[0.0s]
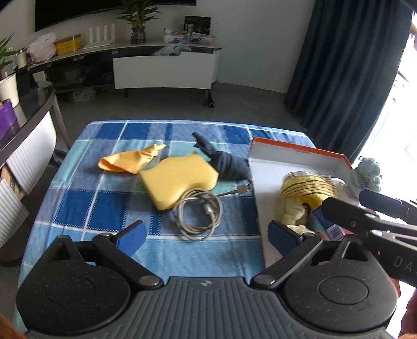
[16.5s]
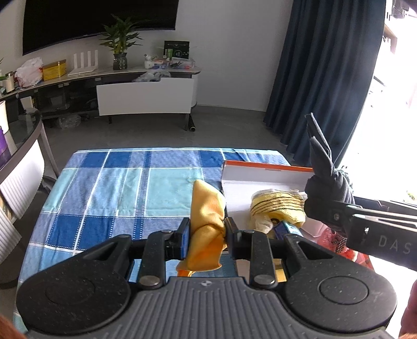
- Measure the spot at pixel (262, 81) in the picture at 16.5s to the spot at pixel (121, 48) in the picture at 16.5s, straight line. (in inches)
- Straight line: 46.2 in.
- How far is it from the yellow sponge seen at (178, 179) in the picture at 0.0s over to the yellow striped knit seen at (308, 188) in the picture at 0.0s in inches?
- About 7.4 in, straight-line.
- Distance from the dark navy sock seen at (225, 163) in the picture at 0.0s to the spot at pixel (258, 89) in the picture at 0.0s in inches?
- Looks like 59.0 in.
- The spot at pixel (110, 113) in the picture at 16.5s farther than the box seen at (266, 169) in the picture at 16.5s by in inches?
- By about 26.3 in.
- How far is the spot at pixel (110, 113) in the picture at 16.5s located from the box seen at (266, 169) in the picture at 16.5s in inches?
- approx 41.7 in
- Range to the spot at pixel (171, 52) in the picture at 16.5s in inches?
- Around 47.2 in.
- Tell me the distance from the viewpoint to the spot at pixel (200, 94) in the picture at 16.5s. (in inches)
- That's 60.3 in.
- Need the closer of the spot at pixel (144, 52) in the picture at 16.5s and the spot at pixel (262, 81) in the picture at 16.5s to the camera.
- That's the spot at pixel (144, 52) in the picture at 16.5s.
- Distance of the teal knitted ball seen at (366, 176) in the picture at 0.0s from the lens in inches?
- The depth is 9.7 in.
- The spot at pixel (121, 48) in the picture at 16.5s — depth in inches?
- About 38.8 in from the camera.
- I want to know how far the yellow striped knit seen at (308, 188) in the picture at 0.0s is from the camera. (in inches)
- Close to 9.9 in.
